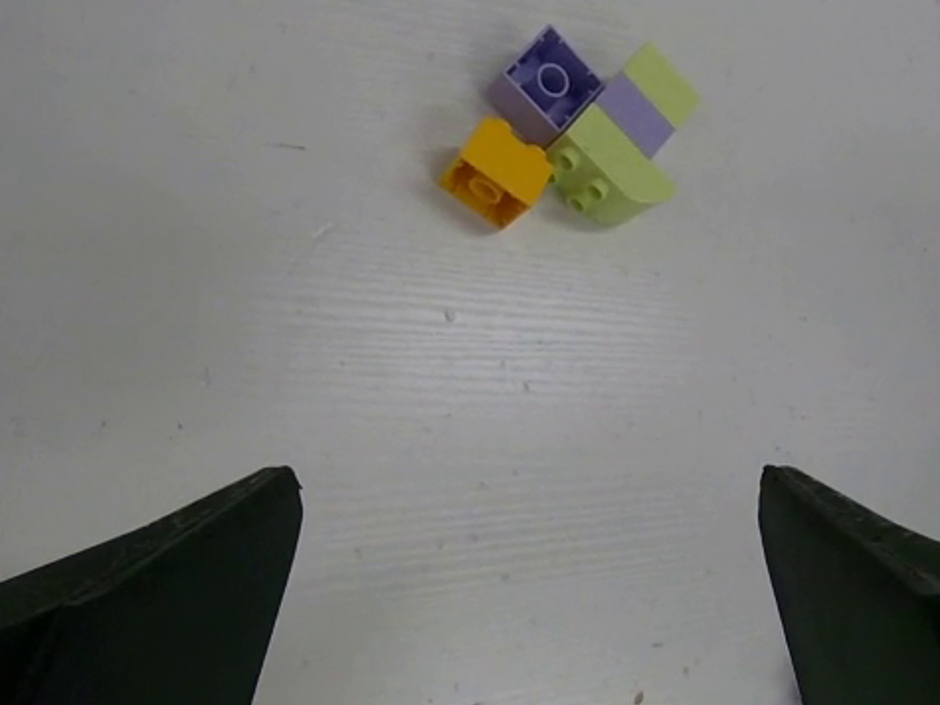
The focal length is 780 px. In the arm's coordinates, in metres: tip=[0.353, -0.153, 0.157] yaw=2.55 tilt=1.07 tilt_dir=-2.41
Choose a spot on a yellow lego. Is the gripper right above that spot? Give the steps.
Yellow lego: pixel (497, 175)
Going straight down, the gripper lands at: (376, 493)
Error right in the picture ≈ 0.034 m
Error up in the picture ≈ 0.112 m
Picture right, in the arm's axes = (cos(yaw), sin(yaw)) = (cos(2.55), sin(2.55)) = (-0.830, 0.558)
Picture up, in the arm's axes = (-sin(yaw), cos(yaw)) = (-0.558, -0.830)
Move = error right · picture right + error up · picture up = 0.034 · (-0.830, 0.558) + 0.112 · (-0.558, -0.830) = (-0.091, -0.074) m
Target = tip + move = (0.353, -0.153) + (-0.091, -0.074) = (0.262, -0.227) m
Distance to move = √((-0.091)² + (-0.074)²) = 0.117 m
Lined up (within 0.02 m)? 0.117 ≥ 0.02, so no
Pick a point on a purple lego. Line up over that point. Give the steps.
Purple lego: pixel (545, 90)
Going straight down, the gripper lands at: (376, 493)
Error right in the picture ≈ 0.056 m
Error up in the picture ≈ 0.152 m
Picture right, in the arm's axes = (cos(yaw), sin(yaw)) = (cos(2.55), sin(2.55)) = (-0.830, 0.558)
Picture up, in the arm's axes = (-sin(yaw), cos(yaw)) = (-0.558, -0.830)
Move = error right · picture right + error up · picture up = 0.056 · (-0.830, 0.558) + 0.152 · (-0.558, -0.830) = (-0.131, -0.095) m
Target = tip + move = (0.353, -0.153) + (-0.131, -0.095) = (0.222, -0.248) m
Distance to move = √((-0.131)² + (-0.095)²) = 0.162 m
Lined up already (within 0.02 m)? 0.162 ≥ 0.02, so no
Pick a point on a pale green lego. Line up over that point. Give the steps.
Pale green lego: pixel (608, 181)
Going straight down, the gripper lands at: (376, 493)
Error right in the picture ≈ 0.079 m
Error up in the picture ≈ 0.117 m
Picture right, in the arm's axes = (cos(yaw), sin(yaw)) = (cos(2.55), sin(2.55)) = (-0.830, 0.558)
Picture up, in the arm's axes = (-sin(yaw), cos(yaw)) = (-0.558, -0.830)
Move = error right · picture right + error up · picture up = 0.079 · (-0.830, 0.558) + 0.117 · (-0.558, -0.830) = (-0.131, -0.053) m
Target = tip + move = (0.353, -0.153) + (-0.131, -0.053) = (0.222, -0.206) m
Distance to move = √((-0.131)² + (-0.053)²) = 0.141 m
Lined up already (within 0.02 m)? 0.141 ≥ 0.02, so no
